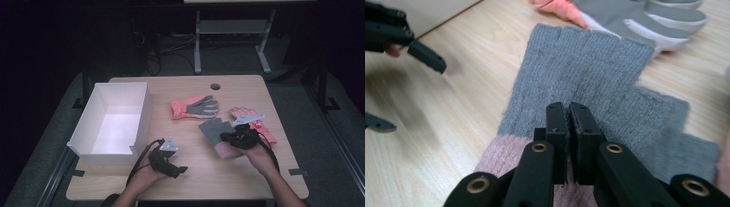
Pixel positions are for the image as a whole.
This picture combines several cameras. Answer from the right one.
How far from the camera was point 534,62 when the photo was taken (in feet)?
0.50

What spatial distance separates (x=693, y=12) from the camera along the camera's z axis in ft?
0.67

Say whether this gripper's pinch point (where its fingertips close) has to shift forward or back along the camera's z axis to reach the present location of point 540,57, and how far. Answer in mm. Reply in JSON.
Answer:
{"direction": "forward", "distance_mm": 40}

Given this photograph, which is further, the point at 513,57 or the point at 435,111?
the point at 513,57

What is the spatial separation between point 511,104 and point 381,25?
0.16 m

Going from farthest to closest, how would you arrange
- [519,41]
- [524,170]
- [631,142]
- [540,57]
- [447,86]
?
[519,41]
[447,86]
[540,57]
[631,142]
[524,170]

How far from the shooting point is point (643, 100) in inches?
4.48

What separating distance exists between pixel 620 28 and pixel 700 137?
0.442 feet

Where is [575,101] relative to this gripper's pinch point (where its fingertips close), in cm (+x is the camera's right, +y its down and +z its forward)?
(1.0, -0.8, 1.1)

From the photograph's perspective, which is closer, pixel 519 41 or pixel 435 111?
pixel 435 111

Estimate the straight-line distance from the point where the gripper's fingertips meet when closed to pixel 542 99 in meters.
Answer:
0.03

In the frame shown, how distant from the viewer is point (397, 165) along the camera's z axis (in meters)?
0.18

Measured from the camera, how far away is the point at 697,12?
0.670ft

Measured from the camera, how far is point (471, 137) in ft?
0.63

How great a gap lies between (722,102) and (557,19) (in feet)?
0.71

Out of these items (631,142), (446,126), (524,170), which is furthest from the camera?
(446,126)

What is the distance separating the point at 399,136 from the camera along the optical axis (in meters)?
0.20

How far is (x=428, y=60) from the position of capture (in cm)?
20.9

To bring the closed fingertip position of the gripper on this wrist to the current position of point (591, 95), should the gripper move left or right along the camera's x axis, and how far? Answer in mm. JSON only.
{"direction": "right", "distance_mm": 21}

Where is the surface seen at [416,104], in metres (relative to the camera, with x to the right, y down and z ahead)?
(-0.156, 0.001, 0.223)

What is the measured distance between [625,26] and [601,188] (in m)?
0.20

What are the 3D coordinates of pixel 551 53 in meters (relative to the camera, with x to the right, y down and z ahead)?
(0.003, -0.039, 0.150)

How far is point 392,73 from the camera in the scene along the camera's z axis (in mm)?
255

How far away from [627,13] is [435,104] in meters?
0.25

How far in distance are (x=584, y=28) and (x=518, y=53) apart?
91 mm

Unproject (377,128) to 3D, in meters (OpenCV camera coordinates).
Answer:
(-0.146, 0.022, 0.160)

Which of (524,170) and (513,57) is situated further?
(513,57)
